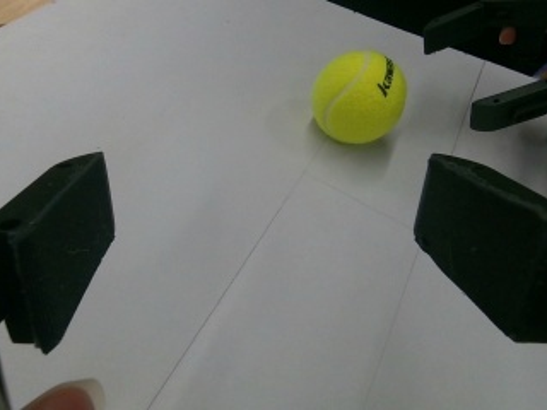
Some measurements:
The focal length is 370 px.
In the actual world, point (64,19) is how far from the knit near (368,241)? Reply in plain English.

I don't see the knit anywhere in the frame.

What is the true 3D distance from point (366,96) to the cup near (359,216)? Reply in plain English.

I can't find the cup in this picture.

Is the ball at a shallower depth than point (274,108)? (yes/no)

yes

